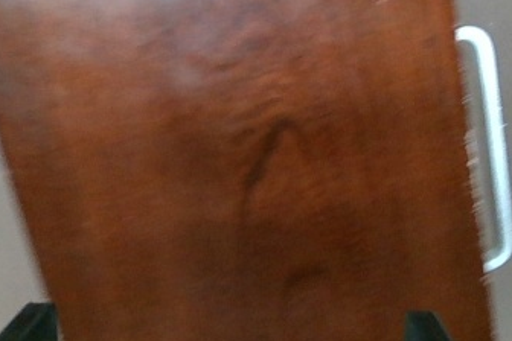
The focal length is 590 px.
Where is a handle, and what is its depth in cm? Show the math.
Pixel: (503, 213)
Edges: (473, 26), (502, 262)
Apparent size = sqrt((502 - 473)^2 + (262 - 26)^2) = 238 px
Physical size: about 22.6 cm
Depth = focal length * physical size / apparent size = 590 * 22.6 / 238 = 56.0 cm
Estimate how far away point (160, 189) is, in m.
0.332
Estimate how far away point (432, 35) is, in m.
0.311
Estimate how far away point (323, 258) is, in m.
0.342
